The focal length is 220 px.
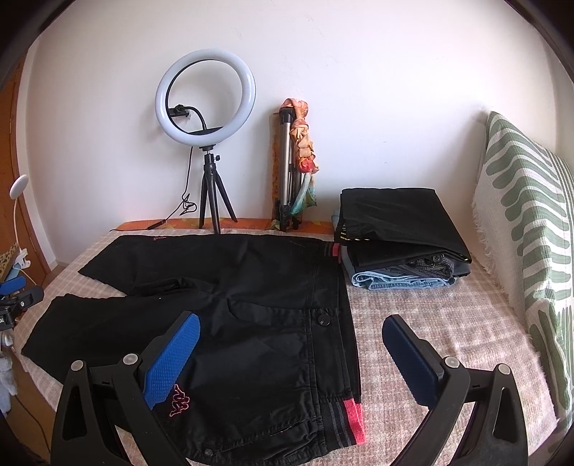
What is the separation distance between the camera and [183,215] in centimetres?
65.2

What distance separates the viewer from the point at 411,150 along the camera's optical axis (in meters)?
0.468

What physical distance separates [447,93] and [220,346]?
742mm

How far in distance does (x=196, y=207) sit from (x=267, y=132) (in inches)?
12.19

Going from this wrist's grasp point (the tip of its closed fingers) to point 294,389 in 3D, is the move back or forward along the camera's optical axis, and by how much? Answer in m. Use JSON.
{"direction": "forward", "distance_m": 0.079}

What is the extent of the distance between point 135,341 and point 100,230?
33.65 inches

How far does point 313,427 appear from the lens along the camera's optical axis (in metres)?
0.162

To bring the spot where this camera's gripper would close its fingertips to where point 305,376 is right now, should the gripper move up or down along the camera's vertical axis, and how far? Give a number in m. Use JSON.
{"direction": "down", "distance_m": 0.113}

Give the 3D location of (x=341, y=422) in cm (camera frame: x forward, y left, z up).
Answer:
(16.7, -5.3, -17.7)

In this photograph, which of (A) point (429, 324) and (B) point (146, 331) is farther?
(A) point (429, 324)

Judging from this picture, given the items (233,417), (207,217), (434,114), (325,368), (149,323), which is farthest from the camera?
(207,217)

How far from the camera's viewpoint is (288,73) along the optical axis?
410 millimetres

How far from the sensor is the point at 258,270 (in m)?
0.392

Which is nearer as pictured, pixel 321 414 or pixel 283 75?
pixel 321 414

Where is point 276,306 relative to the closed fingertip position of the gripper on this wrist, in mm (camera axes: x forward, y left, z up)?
(184, 20, -48)

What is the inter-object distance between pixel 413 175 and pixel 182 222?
0.687 metres

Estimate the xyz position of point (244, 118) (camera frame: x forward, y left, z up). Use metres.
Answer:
(0.423, 0.102, 0.288)

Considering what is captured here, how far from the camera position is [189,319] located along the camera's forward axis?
0.311 feet

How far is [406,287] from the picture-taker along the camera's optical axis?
354 millimetres

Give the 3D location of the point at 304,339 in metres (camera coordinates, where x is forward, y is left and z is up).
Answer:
(0.272, -0.019, -0.119)

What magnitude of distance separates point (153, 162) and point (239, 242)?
421 millimetres

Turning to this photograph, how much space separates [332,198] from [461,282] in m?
0.386

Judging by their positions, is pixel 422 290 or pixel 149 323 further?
pixel 422 290

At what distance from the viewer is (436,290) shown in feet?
1.134

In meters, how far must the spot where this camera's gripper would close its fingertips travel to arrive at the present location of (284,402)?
0.137

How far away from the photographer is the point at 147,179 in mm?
595

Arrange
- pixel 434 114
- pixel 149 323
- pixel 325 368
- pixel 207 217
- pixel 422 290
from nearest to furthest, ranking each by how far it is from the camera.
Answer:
pixel 325 368, pixel 149 323, pixel 422 290, pixel 434 114, pixel 207 217
